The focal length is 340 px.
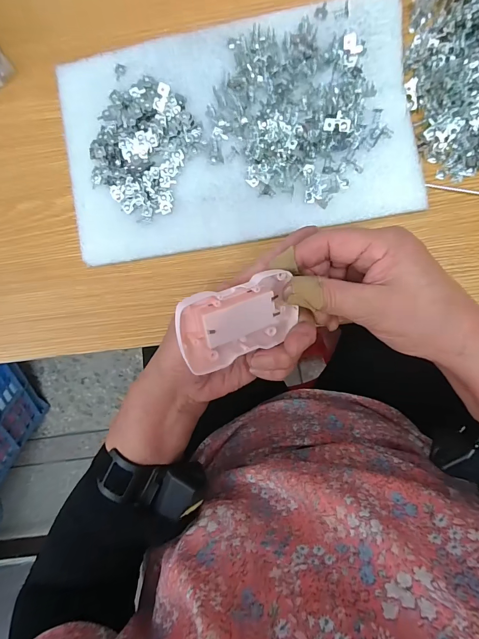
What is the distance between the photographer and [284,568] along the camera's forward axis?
0.223 metres

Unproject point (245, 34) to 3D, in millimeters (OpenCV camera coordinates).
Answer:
(5, -246, 292)

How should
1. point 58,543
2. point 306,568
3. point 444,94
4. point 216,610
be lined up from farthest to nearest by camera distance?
point 58,543
point 444,94
point 306,568
point 216,610

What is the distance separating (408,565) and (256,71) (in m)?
0.377

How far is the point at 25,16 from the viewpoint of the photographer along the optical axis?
31.4 centimetres

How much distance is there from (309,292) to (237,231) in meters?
0.115

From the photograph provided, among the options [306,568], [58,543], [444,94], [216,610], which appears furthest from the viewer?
[58,543]

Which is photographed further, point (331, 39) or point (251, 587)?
point (331, 39)

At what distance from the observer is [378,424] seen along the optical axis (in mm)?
353

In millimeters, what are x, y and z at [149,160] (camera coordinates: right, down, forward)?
(-81, -143, 304)

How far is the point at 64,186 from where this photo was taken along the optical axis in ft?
1.070

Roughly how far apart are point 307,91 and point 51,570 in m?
0.473

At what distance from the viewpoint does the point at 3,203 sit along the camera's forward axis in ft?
1.088

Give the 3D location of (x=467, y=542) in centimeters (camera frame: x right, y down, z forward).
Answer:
(14.1, 13.8, 20.9)

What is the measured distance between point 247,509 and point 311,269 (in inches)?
7.71

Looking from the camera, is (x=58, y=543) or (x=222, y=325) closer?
(x=222, y=325)

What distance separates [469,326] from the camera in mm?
207

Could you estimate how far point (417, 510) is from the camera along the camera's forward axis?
0.787 feet

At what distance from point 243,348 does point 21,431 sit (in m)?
1.128

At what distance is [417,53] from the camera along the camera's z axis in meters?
0.282

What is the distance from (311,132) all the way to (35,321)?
12.41 inches

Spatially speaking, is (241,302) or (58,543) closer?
(241,302)

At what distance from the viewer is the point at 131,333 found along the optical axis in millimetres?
328
